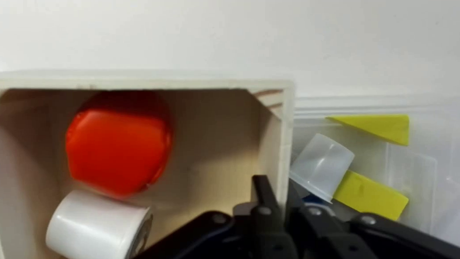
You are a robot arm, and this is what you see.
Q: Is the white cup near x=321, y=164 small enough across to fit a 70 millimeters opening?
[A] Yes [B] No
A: [A] Yes
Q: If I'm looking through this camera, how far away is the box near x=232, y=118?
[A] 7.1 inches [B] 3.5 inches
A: [A] 7.1 inches
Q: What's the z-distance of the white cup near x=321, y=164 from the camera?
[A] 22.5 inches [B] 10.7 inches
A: [B] 10.7 inches
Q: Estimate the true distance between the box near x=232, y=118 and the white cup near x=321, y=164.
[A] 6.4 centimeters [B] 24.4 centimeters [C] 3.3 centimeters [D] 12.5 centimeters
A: [D] 12.5 centimeters
